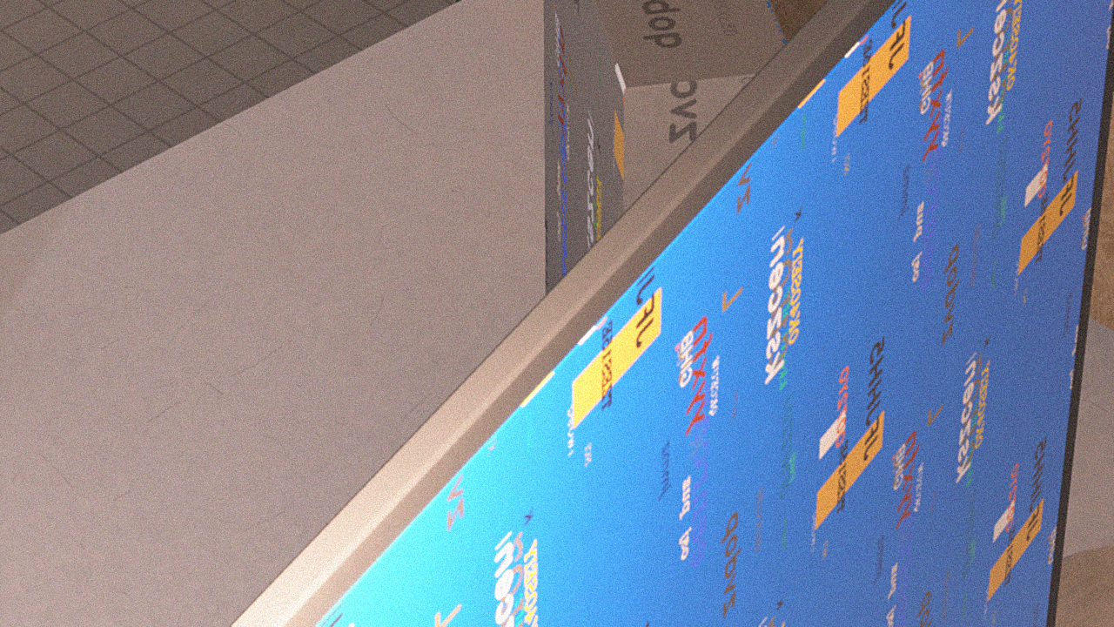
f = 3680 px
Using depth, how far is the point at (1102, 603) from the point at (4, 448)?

0.42m

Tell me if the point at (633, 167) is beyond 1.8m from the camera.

No

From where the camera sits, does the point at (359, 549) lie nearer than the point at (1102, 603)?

Yes

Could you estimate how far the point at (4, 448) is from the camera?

1.40m

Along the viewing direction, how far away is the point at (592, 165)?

1.30m

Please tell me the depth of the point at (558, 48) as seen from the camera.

1.35m

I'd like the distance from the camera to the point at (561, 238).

1.39m

